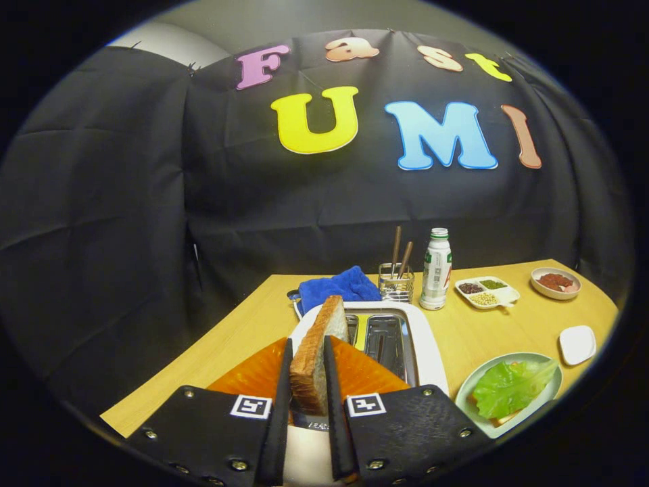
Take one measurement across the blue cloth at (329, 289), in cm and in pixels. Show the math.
Physical span ~ 16.3 cm
Edge pixels: (300, 295), (372, 282)
Apparent span = sqrt((372 - 300)**2 + (295 - 282)**2) = 73 px
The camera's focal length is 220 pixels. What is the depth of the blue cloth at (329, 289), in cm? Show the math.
Distance = focal length * physical span / apparent span = 220 * 16.3 / 73 = 49.1 cm
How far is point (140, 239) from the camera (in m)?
0.636
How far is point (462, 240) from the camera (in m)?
0.587
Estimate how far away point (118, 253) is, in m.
0.541
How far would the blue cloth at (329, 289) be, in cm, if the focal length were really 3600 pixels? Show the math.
Distance = focal length * physical span / apparent span = 3600 * 16.3 / 73 = 803.8 cm
